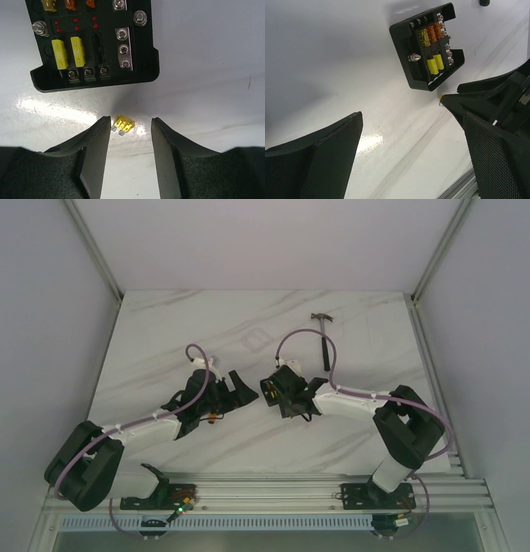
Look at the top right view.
The fuse box located at column 427, row 47 is located 100 mm from the end effector's fingertips.
